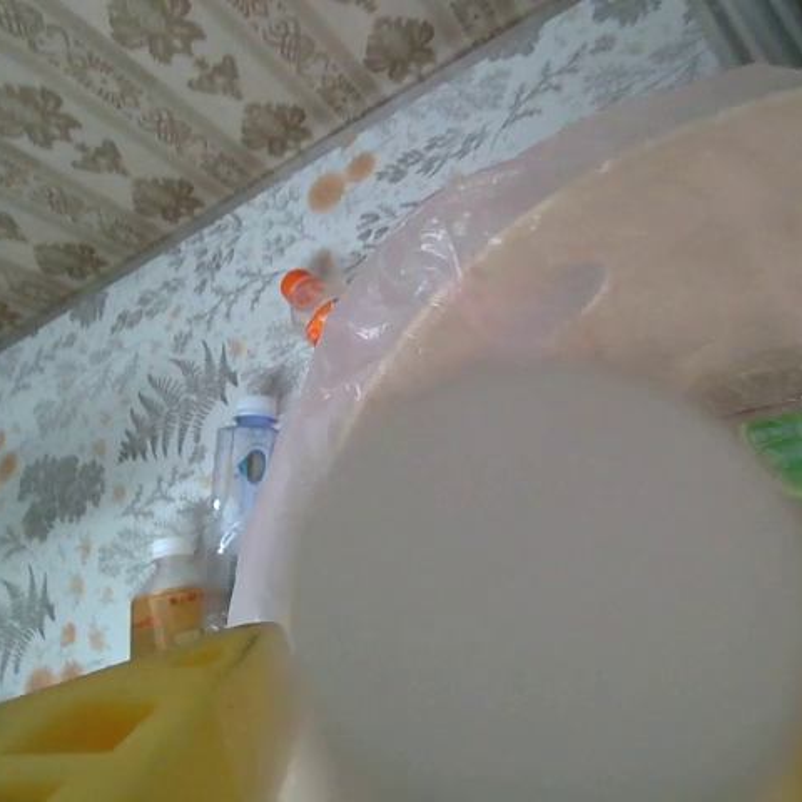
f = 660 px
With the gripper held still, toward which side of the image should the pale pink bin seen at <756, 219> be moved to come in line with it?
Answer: left
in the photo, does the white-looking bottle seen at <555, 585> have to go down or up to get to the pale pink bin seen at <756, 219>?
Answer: up
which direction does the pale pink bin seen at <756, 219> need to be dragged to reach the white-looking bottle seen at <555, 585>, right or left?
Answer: left
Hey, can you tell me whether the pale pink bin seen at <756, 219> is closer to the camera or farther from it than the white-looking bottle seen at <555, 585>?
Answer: farther
